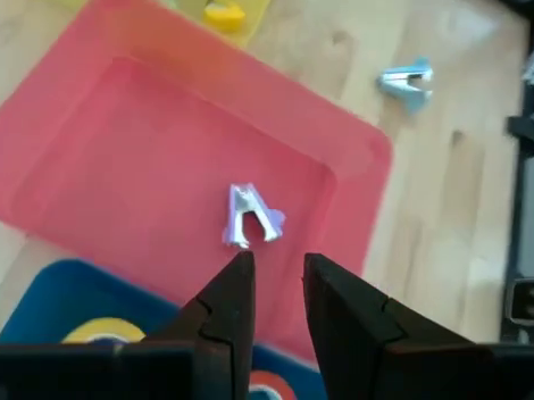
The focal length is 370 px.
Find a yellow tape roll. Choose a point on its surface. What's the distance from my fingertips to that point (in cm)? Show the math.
Where the fingertips would meet: at (276, 263), depth ≈ 11.0 cm
Yellow tape roll: at (101, 330), depth ≈ 23.3 cm
Forward = object depth - fingertip depth = 23.3 - 11.0 = 12.3 cm
Right of the fingertips ≈ -10.0 cm
Down from the fingertips ≈ 6.4 cm
Straight-line distance = sqrt(forward^2 + right^2 + down^2) = sqrt(12.3^2 + (-10.0)^2 + 6.4^2) = 17.1 cm
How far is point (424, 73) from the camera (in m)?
0.39
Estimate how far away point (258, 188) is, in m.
0.32
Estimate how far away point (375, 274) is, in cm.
33.4
